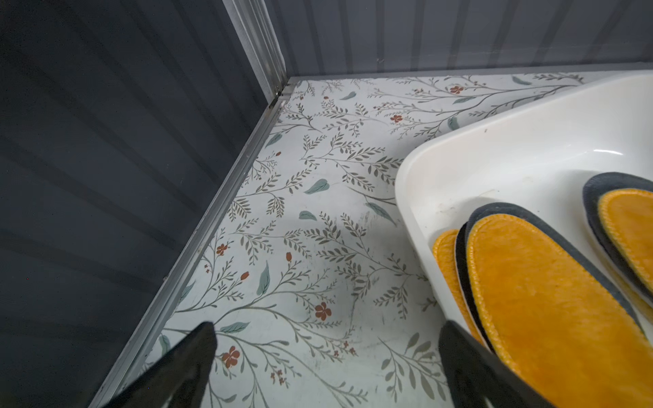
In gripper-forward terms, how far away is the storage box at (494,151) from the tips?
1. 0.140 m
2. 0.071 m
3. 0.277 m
1
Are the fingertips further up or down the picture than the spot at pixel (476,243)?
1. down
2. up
1
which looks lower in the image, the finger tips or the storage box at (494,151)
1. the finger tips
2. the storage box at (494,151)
1
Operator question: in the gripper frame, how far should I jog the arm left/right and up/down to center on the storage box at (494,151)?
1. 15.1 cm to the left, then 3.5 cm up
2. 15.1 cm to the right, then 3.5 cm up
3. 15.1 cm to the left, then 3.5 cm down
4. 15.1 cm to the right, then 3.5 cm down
2
